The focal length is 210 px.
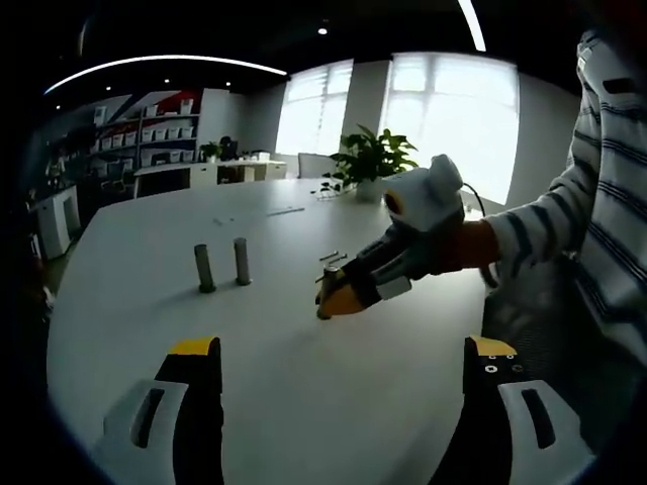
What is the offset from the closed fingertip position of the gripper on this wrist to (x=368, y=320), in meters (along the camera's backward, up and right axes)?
(-0.143, -0.035, 0.034)

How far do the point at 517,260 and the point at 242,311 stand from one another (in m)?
0.32

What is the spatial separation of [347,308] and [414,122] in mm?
2779

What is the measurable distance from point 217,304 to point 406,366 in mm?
238

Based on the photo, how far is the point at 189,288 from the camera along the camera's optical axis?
246 mm

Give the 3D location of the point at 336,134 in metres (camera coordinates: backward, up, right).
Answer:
(-3.090, 1.795, -0.040)

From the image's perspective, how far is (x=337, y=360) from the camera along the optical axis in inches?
7.78

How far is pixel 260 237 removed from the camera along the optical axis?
1.437 feet

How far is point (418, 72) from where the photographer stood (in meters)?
1.97

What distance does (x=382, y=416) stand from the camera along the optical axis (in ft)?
0.46

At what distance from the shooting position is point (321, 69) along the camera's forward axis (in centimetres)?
288.2

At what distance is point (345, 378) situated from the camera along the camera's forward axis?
0.583 feet

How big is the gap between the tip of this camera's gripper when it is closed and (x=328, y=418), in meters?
0.09

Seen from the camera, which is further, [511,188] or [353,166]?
[511,188]

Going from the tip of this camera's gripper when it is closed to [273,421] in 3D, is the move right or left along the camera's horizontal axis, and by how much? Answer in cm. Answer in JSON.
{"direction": "left", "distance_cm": 5.6}

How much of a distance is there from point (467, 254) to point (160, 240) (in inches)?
21.33

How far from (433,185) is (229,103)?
585.7cm

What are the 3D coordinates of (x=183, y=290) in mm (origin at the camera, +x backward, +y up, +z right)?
(-239, -61, -219)

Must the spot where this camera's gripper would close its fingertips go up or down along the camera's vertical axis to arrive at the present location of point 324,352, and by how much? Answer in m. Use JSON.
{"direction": "down", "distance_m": 0.052}

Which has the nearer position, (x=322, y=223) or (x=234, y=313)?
(x=234, y=313)

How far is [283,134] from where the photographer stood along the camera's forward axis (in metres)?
3.79

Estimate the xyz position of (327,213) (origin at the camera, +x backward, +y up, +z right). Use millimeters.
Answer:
(-677, 107, -37)

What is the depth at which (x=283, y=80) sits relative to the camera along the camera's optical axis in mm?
3469

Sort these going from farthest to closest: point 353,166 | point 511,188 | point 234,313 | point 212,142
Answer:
point 212,142 > point 511,188 > point 353,166 > point 234,313

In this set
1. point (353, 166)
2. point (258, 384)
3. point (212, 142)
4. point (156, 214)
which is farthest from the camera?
point (212, 142)

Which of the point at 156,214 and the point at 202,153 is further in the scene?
the point at 202,153

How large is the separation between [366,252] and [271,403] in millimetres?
190
